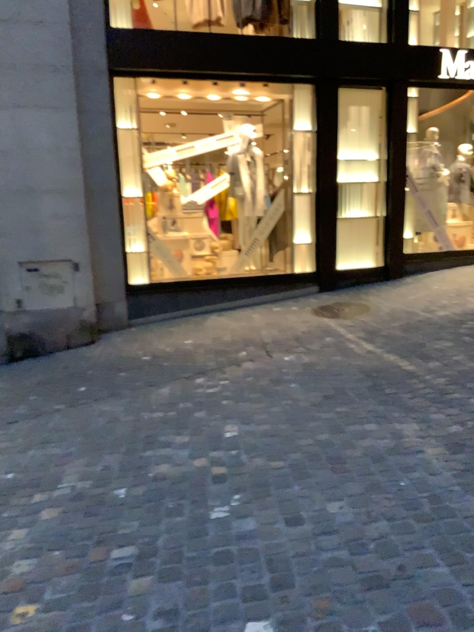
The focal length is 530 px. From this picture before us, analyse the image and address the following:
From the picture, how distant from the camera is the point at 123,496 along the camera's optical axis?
2607mm

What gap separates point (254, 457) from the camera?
9.34ft

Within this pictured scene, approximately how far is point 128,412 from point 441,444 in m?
2.15

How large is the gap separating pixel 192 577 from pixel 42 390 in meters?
3.07

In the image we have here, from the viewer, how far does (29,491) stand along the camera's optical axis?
111 inches

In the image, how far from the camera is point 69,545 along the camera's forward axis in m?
2.25

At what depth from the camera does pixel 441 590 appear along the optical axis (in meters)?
1.72

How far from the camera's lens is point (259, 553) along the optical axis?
6.63 feet

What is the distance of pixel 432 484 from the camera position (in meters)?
2.35

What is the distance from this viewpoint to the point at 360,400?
3467 mm

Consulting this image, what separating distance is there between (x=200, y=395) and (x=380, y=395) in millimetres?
1329

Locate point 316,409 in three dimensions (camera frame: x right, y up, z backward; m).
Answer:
(0.51, -0.65, -3.40)

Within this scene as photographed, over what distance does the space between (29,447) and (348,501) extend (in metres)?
2.14

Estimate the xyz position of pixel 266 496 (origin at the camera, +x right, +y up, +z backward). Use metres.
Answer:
(0.14, -0.86, -2.43)

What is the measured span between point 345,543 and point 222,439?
48.5 inches

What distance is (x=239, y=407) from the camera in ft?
11.9

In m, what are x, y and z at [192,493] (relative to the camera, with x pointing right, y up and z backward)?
(-0.21, -0.89, -2.53)
